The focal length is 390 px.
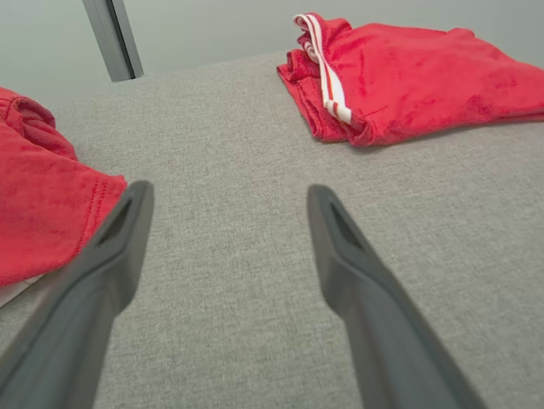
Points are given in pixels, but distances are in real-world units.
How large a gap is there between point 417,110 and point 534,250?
0.384 ft

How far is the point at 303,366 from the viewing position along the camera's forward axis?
180mm

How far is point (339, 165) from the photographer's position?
0.884 ft

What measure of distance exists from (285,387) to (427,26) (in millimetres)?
731

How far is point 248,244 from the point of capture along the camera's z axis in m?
0.23

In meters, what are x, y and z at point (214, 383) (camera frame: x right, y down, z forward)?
(-0.026, 0.079, 0.176)

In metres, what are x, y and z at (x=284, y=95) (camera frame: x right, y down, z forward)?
(0.011, -0.098, 0.344)

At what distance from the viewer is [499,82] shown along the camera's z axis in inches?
12.03

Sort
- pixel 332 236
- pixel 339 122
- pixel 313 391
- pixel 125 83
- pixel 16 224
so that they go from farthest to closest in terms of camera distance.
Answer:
pixel 125 83, pixel 339 122, pixel 16 224, pixel 313 391, pixel 332 236

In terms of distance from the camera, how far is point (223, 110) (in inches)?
13.07

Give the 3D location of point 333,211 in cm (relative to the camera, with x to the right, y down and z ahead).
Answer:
(1.5, 0.1, 9.8)

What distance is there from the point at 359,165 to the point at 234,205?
0.09 m

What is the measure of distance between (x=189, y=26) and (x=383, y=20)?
0.34 meters

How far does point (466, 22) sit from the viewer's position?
0.72 metres

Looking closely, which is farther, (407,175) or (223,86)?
(223,86)

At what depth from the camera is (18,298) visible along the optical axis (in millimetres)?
204

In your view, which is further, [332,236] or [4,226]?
[4,226]

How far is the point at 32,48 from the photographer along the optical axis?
0.61m

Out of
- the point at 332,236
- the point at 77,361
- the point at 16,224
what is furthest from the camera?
the point at 16,224

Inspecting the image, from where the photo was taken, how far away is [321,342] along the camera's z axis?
7.36 inches

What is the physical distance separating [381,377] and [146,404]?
139 mm

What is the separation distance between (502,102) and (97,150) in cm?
30.8

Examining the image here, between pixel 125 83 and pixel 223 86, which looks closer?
pixel 223 86
